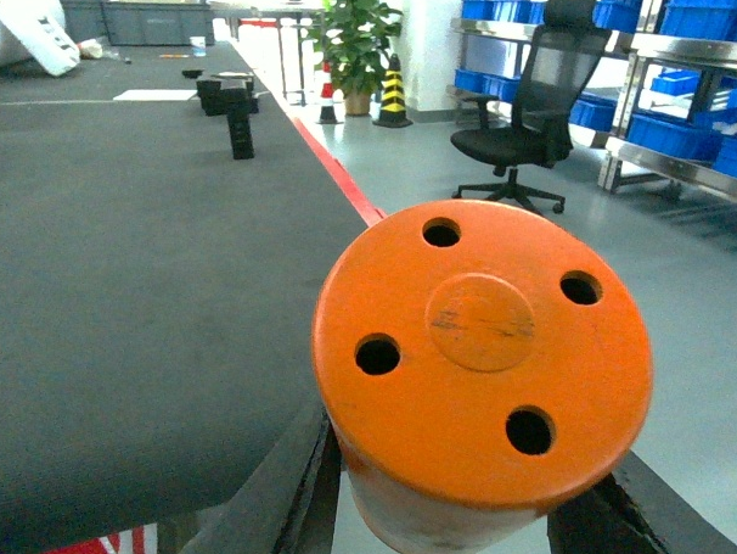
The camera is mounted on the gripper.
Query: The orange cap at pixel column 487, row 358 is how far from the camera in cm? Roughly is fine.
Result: 6 centimeters.
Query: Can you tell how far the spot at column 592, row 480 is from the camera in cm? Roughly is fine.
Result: 6 centimeters.
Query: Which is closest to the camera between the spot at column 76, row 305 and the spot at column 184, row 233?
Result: The spot at column 76, row 305.
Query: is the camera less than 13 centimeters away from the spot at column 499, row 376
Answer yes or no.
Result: Yes.
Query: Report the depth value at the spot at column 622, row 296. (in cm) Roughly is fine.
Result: 7 centimeters.
